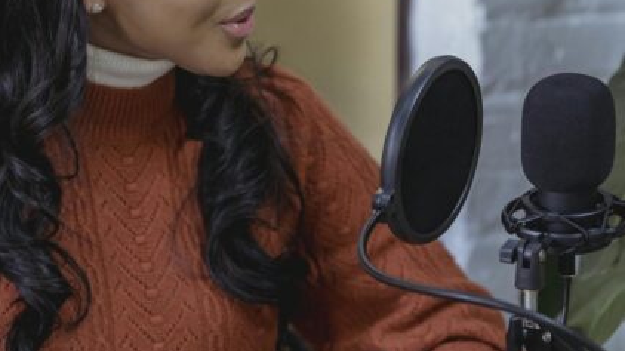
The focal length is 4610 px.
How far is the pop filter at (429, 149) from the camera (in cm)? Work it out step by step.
Endpoints: (452, 57), (411, 243)
Actual span ≈ 14.3 cm
Span in pixels = √((452 - 411)² + (243 - 57)²) = 190 px
Distance = focal length × actual span / span in pixels = 4610 × 14.3 / 190 = 347.0 cm
